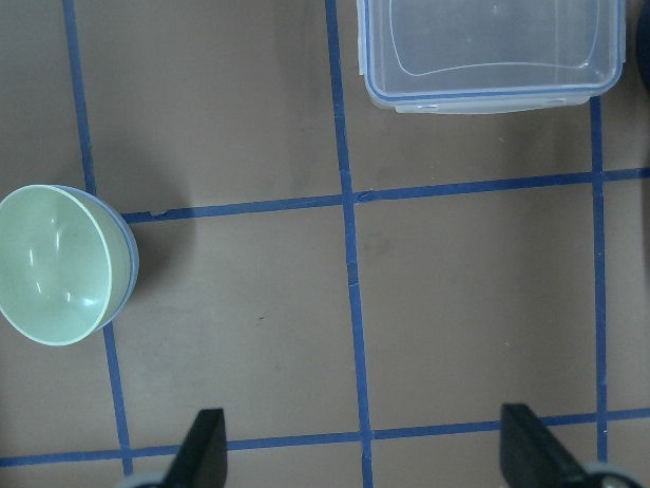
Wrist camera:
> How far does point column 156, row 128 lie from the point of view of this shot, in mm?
It's about 468 mm away.
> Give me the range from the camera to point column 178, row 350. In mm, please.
492 mm or so.
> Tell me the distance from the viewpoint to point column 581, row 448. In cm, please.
The depth is 50 cm.
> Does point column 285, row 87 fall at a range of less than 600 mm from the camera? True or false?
true
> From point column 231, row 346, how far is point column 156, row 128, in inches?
Straight line: 9 in.
